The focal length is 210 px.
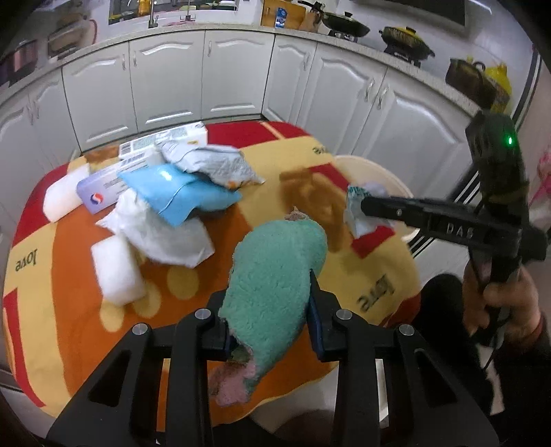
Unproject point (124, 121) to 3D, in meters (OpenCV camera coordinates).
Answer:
(-0.963, -0.678, 1.009)

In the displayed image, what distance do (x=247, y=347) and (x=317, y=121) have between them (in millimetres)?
1141

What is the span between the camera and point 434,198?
58.1 cm

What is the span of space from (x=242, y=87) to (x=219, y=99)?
0.610ft

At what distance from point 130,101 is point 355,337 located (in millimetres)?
1500

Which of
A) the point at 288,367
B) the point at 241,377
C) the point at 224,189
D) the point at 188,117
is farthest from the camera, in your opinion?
the point at 188,117

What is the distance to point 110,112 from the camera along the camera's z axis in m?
0.894

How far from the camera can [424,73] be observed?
41.2 centimetres

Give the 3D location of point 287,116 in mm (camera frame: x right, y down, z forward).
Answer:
(93, -697, 1232)

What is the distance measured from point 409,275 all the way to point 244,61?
58.25 inches

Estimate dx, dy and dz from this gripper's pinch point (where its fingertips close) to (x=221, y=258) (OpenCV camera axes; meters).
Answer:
(-0.049, -0.003, 0.069)

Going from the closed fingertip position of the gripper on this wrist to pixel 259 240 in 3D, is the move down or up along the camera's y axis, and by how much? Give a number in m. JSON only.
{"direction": "up", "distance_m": 0.027}

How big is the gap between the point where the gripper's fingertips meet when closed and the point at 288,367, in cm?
9.0

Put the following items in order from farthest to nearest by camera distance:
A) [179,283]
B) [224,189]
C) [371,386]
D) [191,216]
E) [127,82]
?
[127,82], [224,189], [191,216], [179,283], [371,386]

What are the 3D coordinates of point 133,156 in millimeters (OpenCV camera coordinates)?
(-161, -79, 198)

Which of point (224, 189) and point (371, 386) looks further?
point (224, 189)

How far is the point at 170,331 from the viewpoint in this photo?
0.226ft

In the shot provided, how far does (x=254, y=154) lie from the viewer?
31.5cm

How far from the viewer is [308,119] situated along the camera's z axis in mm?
1067

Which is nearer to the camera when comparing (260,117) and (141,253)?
(141,253)

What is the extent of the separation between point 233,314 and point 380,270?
200 mm

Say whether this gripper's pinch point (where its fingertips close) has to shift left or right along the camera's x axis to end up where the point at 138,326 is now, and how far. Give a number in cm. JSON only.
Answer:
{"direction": "left", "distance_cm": 5.2}

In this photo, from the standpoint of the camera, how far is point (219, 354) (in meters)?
0.063

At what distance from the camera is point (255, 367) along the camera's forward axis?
67mm

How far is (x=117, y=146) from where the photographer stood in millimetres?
285

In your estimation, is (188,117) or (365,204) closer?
(365,204)

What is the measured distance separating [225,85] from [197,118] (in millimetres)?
303
